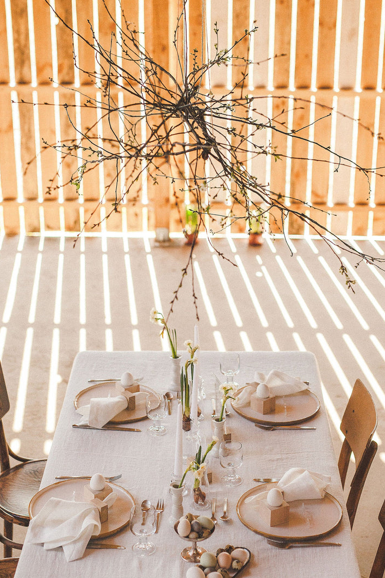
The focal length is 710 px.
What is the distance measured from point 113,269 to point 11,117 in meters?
1.82

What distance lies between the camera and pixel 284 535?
6.78 feet

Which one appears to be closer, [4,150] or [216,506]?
[216,506]

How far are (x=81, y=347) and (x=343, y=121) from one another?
356cm

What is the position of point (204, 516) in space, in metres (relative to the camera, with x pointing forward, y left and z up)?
(2.11, -0.03, -0.68)

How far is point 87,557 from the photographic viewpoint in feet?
6.58

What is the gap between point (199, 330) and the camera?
5253 millimetres

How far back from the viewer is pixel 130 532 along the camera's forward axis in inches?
83.3

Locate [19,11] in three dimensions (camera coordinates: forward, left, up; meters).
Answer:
(6.52, 1.60, 2.57)

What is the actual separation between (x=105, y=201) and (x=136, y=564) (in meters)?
5.26

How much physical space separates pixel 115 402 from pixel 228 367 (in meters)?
0.52

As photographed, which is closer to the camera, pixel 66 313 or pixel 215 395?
pixel 215 395

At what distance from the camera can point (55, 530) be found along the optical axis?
2.07 meters

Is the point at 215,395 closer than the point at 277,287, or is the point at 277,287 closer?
the point at 215,395

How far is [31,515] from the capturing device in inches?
85.0

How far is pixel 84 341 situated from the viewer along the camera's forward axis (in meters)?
5.03

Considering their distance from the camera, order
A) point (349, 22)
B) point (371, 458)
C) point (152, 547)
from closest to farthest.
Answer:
1. point (152, 547)
2. point (371, 458)
3. point (349, 22)

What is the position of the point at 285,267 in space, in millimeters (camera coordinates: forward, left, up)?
(6391, -838, 191)

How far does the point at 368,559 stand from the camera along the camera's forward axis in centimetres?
310

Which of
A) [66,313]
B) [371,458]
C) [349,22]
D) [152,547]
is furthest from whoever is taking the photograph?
[349,22]

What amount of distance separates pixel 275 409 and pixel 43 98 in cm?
495

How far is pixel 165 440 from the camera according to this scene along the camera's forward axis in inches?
100

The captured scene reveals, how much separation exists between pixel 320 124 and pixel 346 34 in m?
0.85
